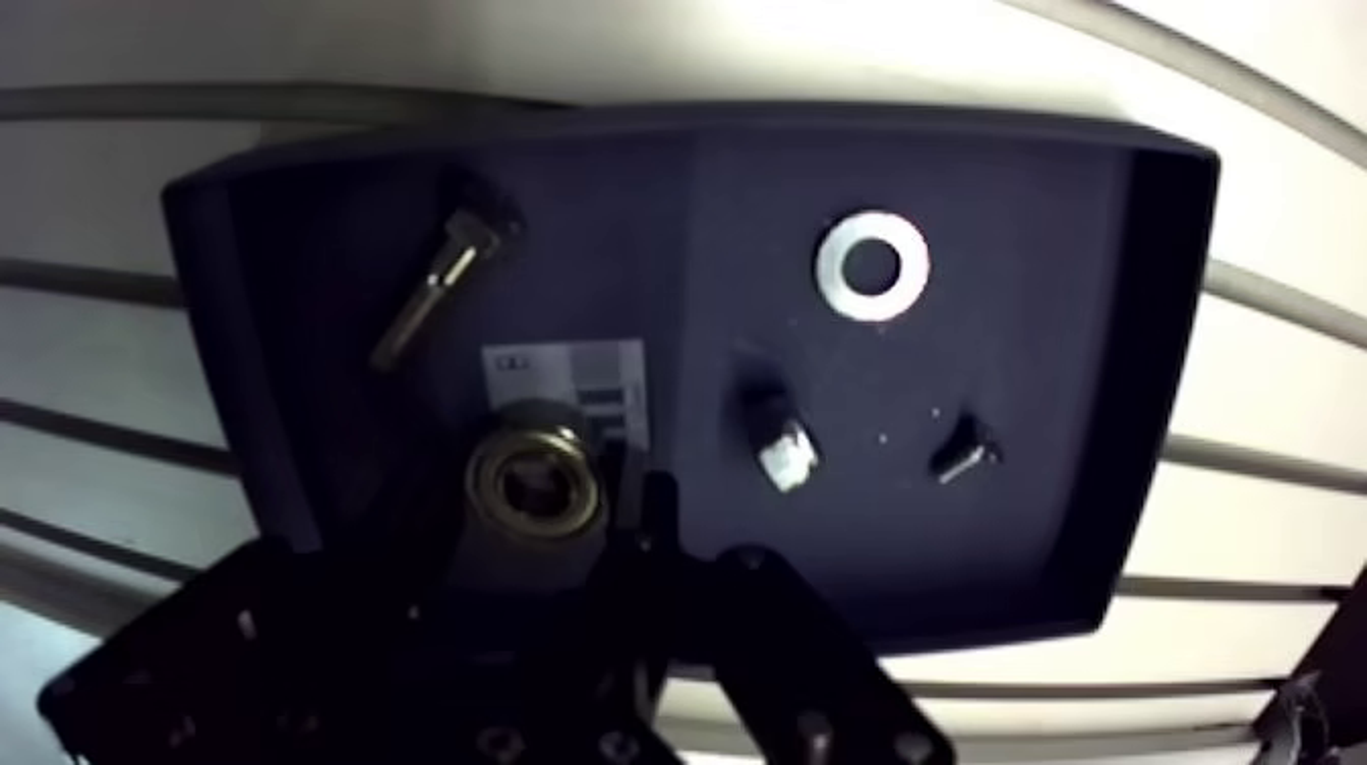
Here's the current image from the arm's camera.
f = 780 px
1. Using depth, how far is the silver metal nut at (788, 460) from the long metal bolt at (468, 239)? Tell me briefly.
approx 0.077 meters
